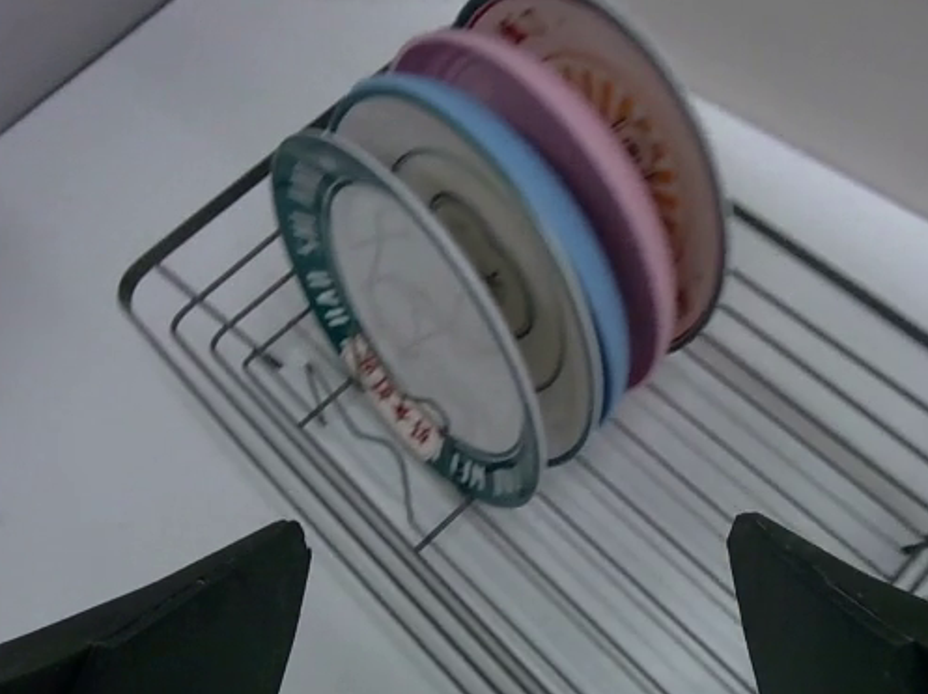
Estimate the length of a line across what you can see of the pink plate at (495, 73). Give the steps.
Actual size ≈ 15.6 cm
Edges: (451, 30), (673, 327)
Size in pixels = √((673 − 451)² + (327 − 30)²) = 371 px
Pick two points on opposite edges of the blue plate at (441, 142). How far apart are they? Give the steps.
Actual size ≈ 16.9 cm
Edges: (392, 72), (615, 406)
Size in pixels = √((615 − 392)² + (406 − 72)²) = 402 px
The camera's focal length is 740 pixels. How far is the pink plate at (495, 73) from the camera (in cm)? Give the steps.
Depth = focal length × actual size / size in pixels = 740 × 15.6 / 371 = 31.1 cm
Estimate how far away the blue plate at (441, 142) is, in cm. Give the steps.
Depth = focal length × actual size / size in pixels = 740 × 16.9 / 402 = 31.1 cm
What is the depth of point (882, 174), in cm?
47.6
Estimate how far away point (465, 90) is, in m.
0.307
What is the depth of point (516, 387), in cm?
30.4
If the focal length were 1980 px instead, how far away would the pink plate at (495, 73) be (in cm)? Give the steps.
Depth = focal length × actual size / size in pixels = 1980 × 15.6 / 371 = 83.3 cm
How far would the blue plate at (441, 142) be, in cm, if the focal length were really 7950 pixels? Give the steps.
Depth = focal length × actual size / size in pixels = 7950 × 16.9 / 402 = 334.2 cm
